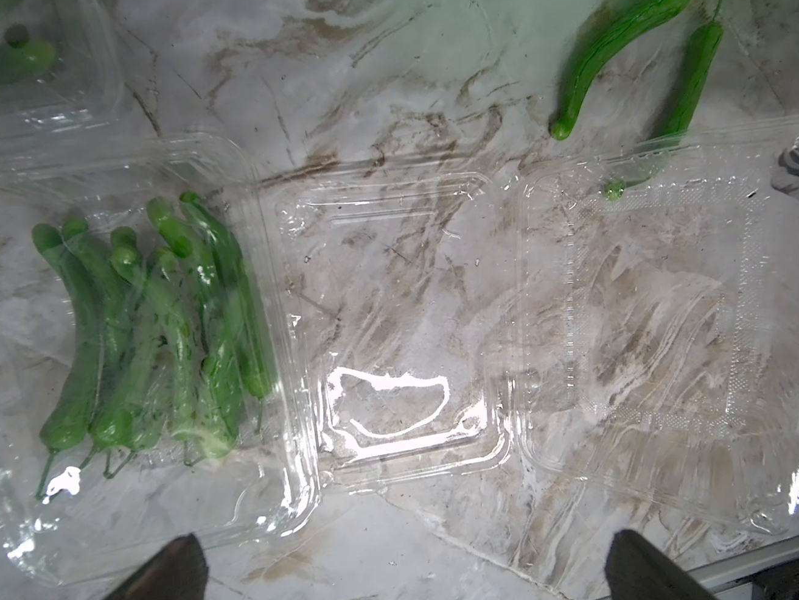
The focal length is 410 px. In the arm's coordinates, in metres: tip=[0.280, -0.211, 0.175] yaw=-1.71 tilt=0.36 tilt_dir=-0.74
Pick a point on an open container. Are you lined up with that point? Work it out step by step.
Open container: pixel (652, 335)
Going straight down, the gripper lands at: (354, 358)
Gap right in the picture: about 0.209 m
Gap up in the picture: about 0.004 m
Picture right, in the arm's axes = (cos(yaw), sin(yaw)) = (cos(-1.71), sin(-1.71)) = (-0.139, -0.990)
Picture up, in the arm's axes = (-sin(yaw), cos(yaw)) = (0.990, -0.139)
Move = gap right * picture right + gap up * picture up = 0.209 * (-0.139, -0.990) + 0.004 * (0.990, -0.139) = (-0.025, -0.207) m
Goal = tip + move = (0.280, -0.211) + (-0.025, -0.207) = (0.255, -0.418) m
Distance to move = sqrt((-0.025)^2 + (-0.207)^2) = 0.209 m
Lined up (within 0.02 m)? 0.209 >= 0.02, so no
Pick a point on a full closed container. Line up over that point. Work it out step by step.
Full closed container: pixel (146, 322)
Going straight down, the gripper lands at: (354, 358)
Gap right in the picture: about -0.101 m
Gap up in the picture: about 0.031 m
Picture right, in the arm's axes = (cos(yaw), sin(yaw)) = (cos(-1.71), sin(-1.71)) = (-0.139, -0.990)
Picture up, in the arm's axes = (-sin(yaw), cos(yaw)) = (0.990, -0.139)
Move = gap right * picture right + gap up * picture up = -0.101 * (-0.139, -0.990) + 0.031 * (0.990, -0.139) = (0.045, 0.096) m
Goal = tip + move = (0.280, -0.211) + (0.045, 0.096) = (0.325, -0.115) m
Distance to move = sqrt(0.045^2 + 0.096^2) = 0.106 m
Lined up before the move (within 0.02 m)? 0.106 >= 0.02, so no
